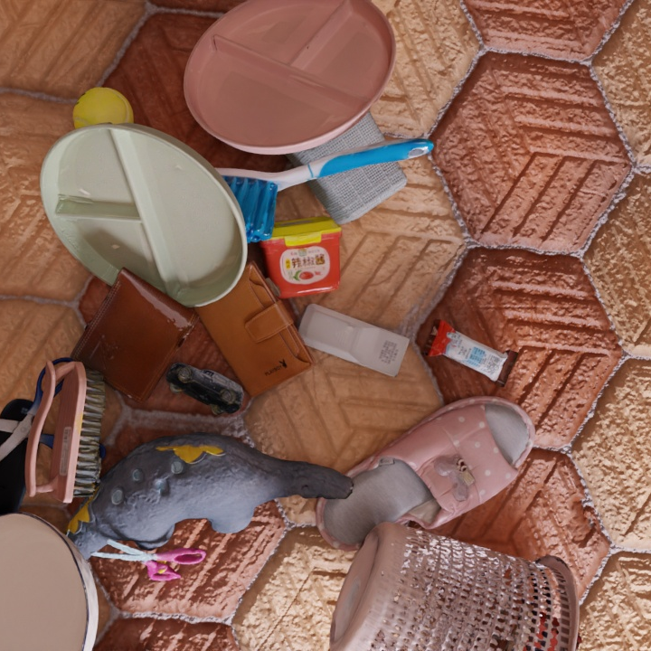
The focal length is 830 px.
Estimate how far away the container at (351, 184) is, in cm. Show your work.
Edges: (289, 166), (375, 121)
Physical span across the view ≈ 10.6 cm
Span in pixels = √((375 − 289)² + (166 − 121)²) = 97 px
Depth = focal length × physical span ÷ span in pixels = 830 × 10.6 ÷ 97 = 90.7 cm
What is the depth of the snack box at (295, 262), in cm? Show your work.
Edges: (300, 219), (300, 297)
Physical span across the view ≈ 8.6 cm
Span in pixels = 297 − 219 = 78 px
Depth = focal length × physical span ÷ span in pixels = 830 × 8.6 ÷ 78 = 91.5 cm
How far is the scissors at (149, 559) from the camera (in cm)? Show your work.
Edges: (94, 552), (200, 562)
Physical span across the view ≈ 11.3 cm
Span in pixels = √((200 − 94)² + (562 − 552)²) = 106 px
Depth = focal length × physical span ÷ span in pixels = 830 × 11.3 ÷ 106 = 88.5 cm
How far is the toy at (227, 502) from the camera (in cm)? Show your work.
Edges: (68, 531), (351, 478)
Physical span across the view ≈ 31.1 cm
Span in pixels = √((351 − 68)² + (531 − 478)²) = 288 px
Depth = focal length × physical span ÷ span in pixels = 830 × 31.1 ÷ 288 = 89.6 cm
